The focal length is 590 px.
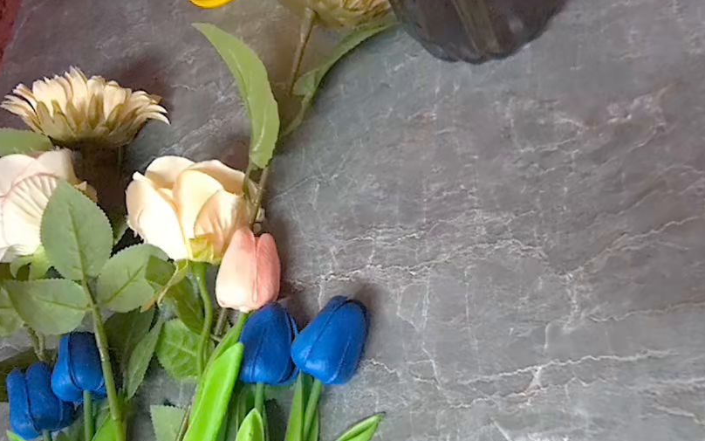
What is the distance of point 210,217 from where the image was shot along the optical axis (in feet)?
1.192

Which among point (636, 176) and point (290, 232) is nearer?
point (636, 176)

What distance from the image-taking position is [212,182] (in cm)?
36.6

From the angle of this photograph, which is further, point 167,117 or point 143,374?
point 167,117

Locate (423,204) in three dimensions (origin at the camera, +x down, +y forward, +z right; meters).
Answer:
(-0.007, 0.328, 0.041)

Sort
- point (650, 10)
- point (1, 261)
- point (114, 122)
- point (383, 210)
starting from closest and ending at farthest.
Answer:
point (650, 10) → point (383, 210) → point (1, 261) → point (114, 122)

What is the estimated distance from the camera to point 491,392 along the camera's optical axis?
270 mm

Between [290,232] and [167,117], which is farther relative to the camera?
[167,117]

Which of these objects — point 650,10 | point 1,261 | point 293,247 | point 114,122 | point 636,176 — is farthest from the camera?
point 114,122

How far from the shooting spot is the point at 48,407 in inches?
15.44

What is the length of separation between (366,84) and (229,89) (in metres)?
0.121

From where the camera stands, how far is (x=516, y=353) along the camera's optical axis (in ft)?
0.884

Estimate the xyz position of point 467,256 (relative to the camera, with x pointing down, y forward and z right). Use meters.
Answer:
(0.018, 0.302, 0.061)

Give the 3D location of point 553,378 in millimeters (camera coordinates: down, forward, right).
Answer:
(68, 255, 93)

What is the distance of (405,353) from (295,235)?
0.109 metres

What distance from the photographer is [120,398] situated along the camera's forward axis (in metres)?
0.389

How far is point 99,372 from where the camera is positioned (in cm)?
39.2

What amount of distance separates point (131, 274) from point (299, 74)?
0.164 m

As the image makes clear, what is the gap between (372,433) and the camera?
29.7cm

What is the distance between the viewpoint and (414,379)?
0.296m

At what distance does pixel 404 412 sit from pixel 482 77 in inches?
6.96

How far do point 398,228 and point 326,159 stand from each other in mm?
73

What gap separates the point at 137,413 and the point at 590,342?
297mm
